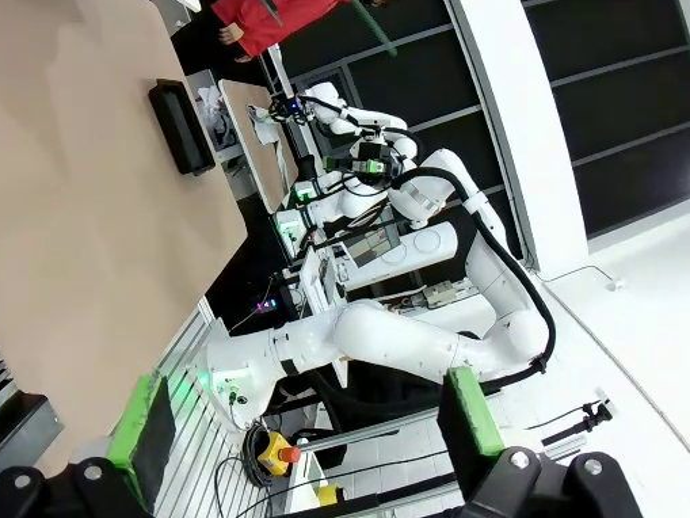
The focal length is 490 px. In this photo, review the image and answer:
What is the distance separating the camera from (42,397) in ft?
0.98

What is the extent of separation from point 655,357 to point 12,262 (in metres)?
3.88

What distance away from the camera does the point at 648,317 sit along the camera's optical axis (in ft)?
11.66

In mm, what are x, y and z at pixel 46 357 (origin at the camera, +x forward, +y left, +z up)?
(375, 263, -90)

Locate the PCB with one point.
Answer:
(369,23)

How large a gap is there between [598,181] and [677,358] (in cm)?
237.4

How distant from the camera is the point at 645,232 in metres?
4.77

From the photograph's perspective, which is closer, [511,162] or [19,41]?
[19,41]

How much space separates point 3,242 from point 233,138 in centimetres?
196.9

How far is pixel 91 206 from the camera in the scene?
0.52 metres

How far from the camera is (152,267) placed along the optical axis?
0.64 metres

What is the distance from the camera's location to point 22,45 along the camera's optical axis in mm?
445

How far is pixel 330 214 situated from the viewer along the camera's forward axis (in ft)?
6.92

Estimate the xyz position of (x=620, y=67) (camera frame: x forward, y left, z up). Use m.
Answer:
(4.338, -2.930, 1.973)

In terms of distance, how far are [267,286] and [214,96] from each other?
937 mm

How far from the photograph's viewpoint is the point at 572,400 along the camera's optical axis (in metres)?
3.17

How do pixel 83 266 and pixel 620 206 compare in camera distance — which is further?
pixel 620 206

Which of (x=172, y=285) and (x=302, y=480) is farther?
(x=302, y=480)
